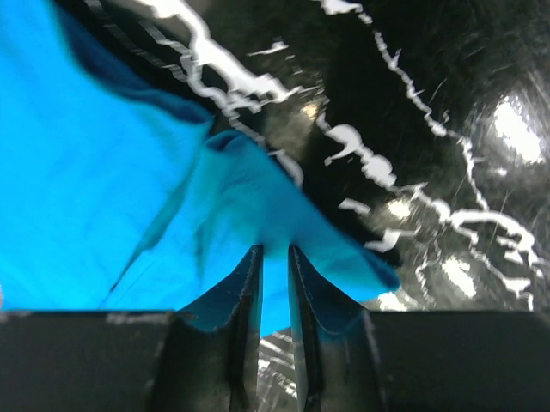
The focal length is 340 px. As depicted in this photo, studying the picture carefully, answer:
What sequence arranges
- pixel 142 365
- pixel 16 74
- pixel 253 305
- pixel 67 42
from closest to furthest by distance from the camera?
pixel 142 365, pixel 253 305, pixel 67 42, pixel 16 74

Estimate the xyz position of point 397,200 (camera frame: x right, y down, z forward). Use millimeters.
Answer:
(42, -3, 120)

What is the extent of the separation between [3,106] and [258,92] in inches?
4.89

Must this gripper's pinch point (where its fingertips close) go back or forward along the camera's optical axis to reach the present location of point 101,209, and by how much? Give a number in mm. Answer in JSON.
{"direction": "forward", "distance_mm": 29}

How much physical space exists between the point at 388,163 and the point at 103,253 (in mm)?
189

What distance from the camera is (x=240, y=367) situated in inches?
2.50

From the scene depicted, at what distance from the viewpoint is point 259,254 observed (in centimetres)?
13.2

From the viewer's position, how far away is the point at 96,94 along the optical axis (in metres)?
0.121

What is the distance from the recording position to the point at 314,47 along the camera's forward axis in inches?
3.75

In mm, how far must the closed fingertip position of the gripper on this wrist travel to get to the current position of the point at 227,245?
25

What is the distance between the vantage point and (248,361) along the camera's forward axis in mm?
80

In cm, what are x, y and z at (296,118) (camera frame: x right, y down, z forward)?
(0.6, -3.1, 11.2)

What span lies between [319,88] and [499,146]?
5.5 centimetres

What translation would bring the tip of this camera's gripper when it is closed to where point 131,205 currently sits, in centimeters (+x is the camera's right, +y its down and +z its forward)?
(-7.2, -2.1, 1.8)

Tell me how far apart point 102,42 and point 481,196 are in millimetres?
140

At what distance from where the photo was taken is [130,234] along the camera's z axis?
187mm

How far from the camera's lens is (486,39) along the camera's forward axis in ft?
0.263

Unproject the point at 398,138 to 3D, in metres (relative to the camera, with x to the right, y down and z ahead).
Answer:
(0.037, -0.022, 0.104)

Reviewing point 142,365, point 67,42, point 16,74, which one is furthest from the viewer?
point 16,74

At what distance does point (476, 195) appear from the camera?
10.8 cm

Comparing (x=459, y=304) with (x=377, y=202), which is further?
(x=459, y=304)

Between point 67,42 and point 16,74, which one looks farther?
point 16,74

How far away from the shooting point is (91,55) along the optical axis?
0.374 feet

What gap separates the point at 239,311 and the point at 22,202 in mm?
203

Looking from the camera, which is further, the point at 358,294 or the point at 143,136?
the point at 358,294

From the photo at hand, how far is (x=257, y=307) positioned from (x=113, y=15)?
10.7 centimetres

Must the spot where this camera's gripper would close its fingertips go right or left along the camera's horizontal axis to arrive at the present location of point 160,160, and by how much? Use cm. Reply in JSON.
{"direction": "left", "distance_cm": 4.6}
